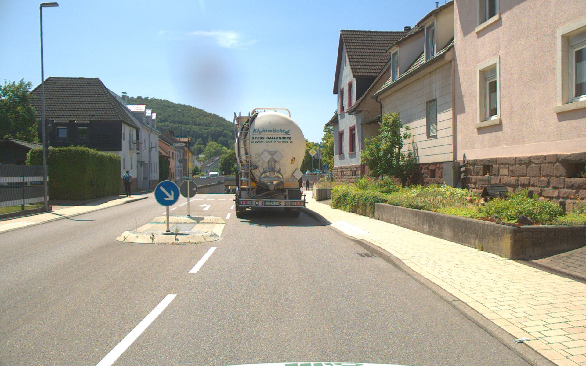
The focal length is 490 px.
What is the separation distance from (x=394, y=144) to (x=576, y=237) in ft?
42.1

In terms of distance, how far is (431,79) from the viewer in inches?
748

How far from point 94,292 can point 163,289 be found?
2.86 feet

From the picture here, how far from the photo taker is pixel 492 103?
15335mm

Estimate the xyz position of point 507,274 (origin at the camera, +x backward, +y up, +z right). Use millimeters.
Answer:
(-7310, -1330, 3111)

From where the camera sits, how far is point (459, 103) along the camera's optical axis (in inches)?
660

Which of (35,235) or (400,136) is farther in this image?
(400,136)

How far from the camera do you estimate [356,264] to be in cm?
872

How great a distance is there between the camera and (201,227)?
49.1ft

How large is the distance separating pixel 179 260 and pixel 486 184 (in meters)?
9.99

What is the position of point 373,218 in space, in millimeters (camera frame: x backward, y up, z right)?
(-16604, -1232, 2547)

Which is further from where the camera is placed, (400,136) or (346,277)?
(400,136)

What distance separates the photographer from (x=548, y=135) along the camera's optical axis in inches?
475

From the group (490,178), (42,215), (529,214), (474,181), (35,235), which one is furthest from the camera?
(42,215)

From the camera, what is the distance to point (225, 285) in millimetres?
6988

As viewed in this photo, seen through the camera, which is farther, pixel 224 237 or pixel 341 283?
pixel 224 237

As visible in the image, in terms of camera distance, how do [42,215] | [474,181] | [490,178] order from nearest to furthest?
[490,178], [474,181], [42,215]

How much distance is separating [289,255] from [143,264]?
9.10ft

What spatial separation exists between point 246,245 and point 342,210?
9.83 meters

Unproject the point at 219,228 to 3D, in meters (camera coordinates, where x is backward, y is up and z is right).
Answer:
(-14.71, -1.39, -2.33)

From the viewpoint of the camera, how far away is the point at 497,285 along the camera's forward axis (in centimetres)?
672

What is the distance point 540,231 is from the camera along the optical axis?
8471 millimetres

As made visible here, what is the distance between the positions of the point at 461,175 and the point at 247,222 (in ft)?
24.2
